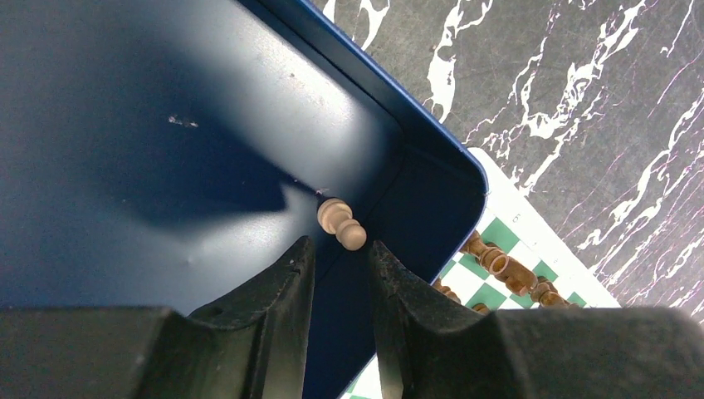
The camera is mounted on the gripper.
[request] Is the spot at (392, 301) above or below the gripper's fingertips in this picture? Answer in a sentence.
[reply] The spot at (392, 301) appears below the gripper's fingertips in the picture.
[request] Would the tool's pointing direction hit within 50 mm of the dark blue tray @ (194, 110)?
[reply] no
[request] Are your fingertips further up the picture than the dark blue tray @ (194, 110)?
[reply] No.
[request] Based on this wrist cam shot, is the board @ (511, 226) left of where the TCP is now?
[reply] no
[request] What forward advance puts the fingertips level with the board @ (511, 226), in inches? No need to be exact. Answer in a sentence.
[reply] Ignoring sideways offset, the board @ (511, 226) is ahead of the fingertips along the gripper's pointing direction by 2 in.
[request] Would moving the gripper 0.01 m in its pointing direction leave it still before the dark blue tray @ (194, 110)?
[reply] yes
